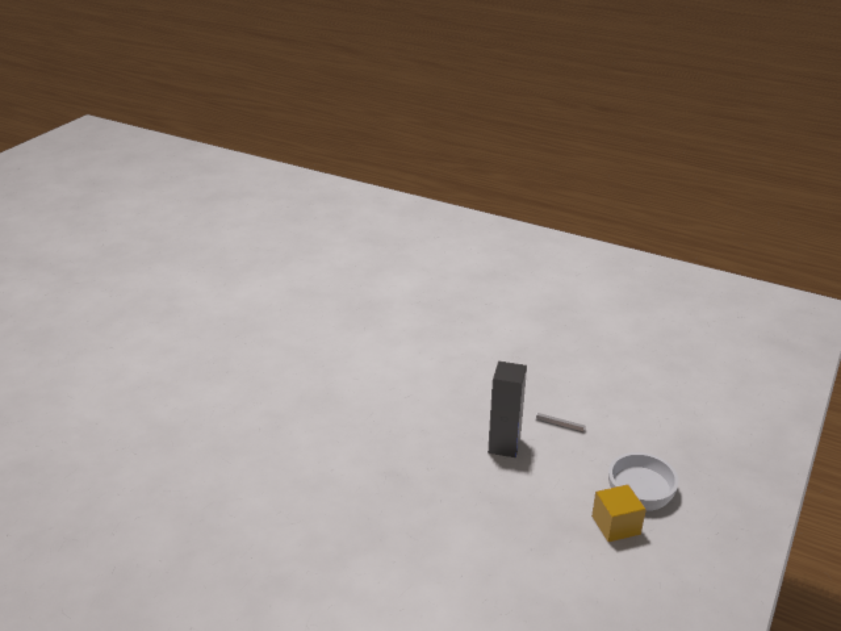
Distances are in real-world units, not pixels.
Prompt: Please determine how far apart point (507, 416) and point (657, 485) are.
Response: about 0.136m

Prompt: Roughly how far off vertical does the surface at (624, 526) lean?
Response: about 0 deg

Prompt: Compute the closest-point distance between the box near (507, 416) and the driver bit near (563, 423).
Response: about 0.028m

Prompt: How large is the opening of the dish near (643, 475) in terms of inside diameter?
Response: about 0.050m

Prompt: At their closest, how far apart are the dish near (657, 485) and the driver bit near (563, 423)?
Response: about 0.051m

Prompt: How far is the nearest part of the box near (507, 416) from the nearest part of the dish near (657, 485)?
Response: about 0.079m

